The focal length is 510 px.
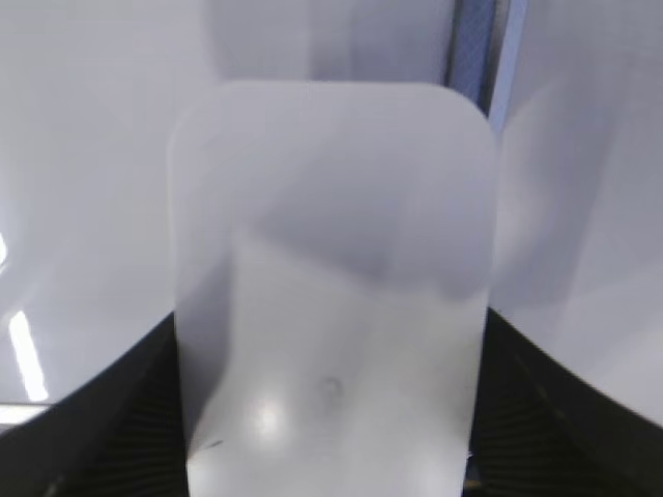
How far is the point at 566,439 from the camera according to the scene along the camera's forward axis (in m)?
0.073

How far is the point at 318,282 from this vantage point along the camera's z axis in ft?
0.321

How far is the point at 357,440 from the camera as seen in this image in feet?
0.343

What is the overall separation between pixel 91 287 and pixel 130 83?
0.078 meters

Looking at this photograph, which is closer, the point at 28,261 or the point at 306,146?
the point at 306,146

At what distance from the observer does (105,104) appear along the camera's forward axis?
6.11 inches

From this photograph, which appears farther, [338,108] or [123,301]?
[123,301]

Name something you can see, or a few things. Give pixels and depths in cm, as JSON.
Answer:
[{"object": "eraser", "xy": [332, 291], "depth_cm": 9.8}]

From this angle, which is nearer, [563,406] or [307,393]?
[563,406]

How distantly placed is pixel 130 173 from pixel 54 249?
4.1 centimetres

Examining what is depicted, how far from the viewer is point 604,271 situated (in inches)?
7.61

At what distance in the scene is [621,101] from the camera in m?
0.162

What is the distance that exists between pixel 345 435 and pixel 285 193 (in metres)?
0.051

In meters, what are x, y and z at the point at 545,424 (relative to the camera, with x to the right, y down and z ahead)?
(0.032, 0.030, 0.079)

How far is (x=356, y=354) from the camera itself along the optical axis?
0.101 metres

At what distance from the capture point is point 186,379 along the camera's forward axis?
0.101 meters

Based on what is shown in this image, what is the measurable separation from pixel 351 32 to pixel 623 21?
80 millimetres

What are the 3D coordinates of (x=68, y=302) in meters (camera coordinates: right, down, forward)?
(-0.098, 0.027, 0.189)
